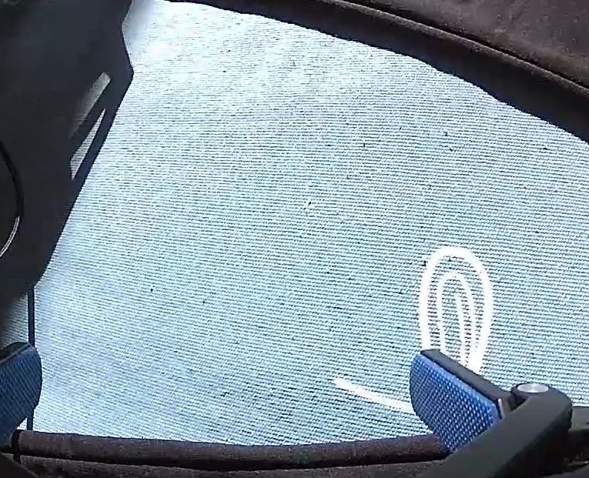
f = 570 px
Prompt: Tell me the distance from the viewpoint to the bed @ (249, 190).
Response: roughly 250 mm

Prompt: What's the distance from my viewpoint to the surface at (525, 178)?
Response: roughly 214 mm

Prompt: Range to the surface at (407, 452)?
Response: roughly 184 mm

